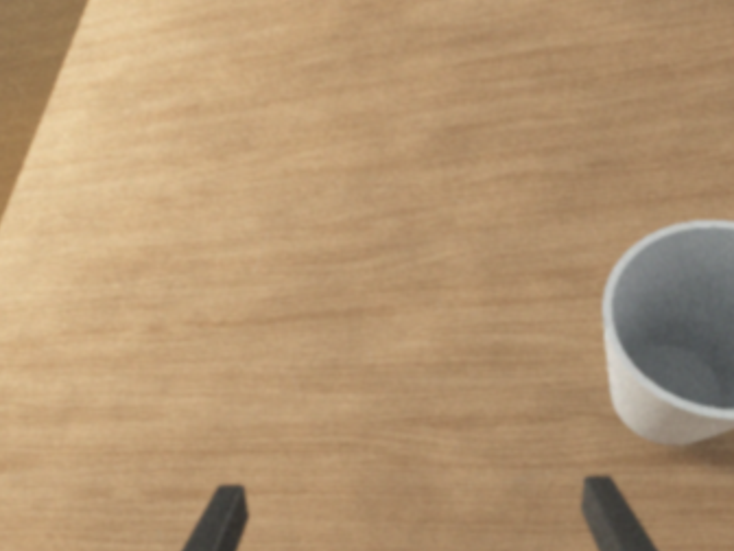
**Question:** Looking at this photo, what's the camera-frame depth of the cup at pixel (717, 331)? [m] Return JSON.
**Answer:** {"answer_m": 0.261}

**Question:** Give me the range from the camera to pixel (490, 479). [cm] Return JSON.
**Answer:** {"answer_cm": 29.0}

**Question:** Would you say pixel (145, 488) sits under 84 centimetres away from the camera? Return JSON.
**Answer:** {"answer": true}

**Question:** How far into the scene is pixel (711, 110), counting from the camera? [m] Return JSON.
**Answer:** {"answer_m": 0.359}

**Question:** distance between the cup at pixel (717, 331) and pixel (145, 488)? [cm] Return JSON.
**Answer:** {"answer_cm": 33.8}

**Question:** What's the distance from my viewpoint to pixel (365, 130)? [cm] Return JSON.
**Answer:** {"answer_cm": 44.0}

